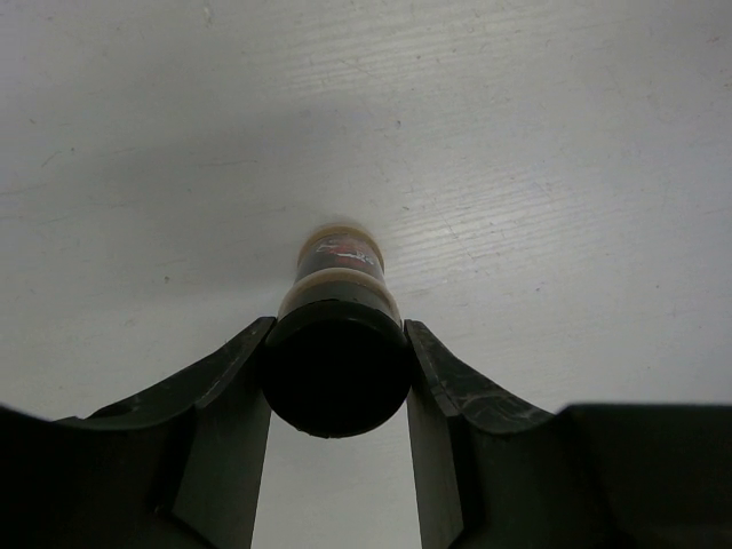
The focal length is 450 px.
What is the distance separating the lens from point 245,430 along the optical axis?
0.105m

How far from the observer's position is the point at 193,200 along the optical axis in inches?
8.15

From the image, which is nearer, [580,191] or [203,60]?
[203,60]

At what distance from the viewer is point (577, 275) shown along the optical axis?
23.0 cm

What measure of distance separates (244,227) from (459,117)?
4.36 inches

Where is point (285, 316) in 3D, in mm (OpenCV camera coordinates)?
(-20, 10, 125)

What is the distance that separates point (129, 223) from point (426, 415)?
0.173 m

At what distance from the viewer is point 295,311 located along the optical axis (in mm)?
122

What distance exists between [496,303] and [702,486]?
21.0cm

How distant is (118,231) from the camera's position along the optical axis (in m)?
0.210

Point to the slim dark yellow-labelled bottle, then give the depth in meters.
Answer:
(337, 257), 0.164 meters

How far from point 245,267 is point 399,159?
0.090 m

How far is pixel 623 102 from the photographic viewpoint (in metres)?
0.202

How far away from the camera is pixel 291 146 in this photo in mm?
201

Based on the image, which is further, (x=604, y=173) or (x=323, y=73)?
(x=604, y=173)

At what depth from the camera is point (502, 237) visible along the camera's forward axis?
8.71 inches

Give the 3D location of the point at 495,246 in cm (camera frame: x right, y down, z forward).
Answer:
(6.9, -1.6, 22.3)

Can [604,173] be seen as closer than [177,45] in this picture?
No
